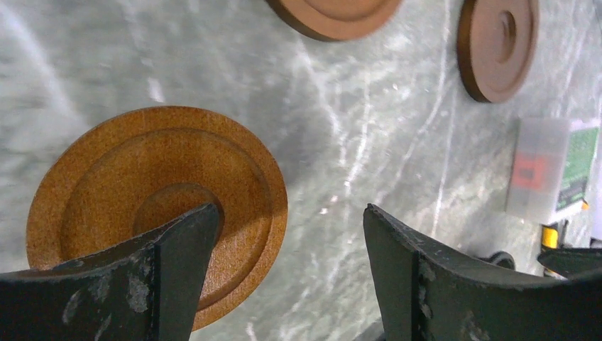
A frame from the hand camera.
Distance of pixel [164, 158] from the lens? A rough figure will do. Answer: Around 14 centimeters.
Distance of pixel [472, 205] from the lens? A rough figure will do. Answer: Around 30 centimeters.
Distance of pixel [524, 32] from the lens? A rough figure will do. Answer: Around 27 centimeters.
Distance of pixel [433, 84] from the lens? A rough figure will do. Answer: Around 23 centimeters.
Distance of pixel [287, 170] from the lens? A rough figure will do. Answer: Around 18 centimeters.
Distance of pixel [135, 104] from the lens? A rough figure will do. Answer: Around 13 centimeters.
